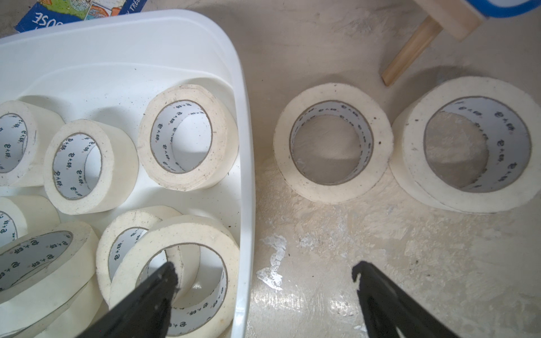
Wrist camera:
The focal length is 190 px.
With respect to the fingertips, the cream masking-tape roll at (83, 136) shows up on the left side of the frame.
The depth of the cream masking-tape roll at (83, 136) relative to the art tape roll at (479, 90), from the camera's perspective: farther.
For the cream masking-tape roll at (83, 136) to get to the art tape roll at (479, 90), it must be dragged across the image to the right.
